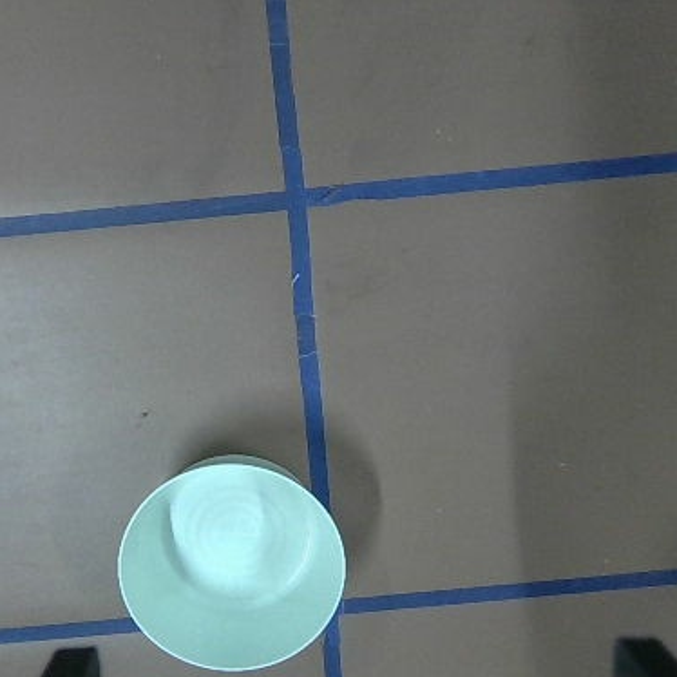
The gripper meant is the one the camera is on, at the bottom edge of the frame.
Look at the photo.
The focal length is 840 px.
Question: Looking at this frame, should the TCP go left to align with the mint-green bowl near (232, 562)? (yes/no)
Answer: Yes

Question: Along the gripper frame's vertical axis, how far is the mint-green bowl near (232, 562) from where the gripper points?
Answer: 3.8 inches down

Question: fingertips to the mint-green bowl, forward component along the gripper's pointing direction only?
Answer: Around 12.5 inches

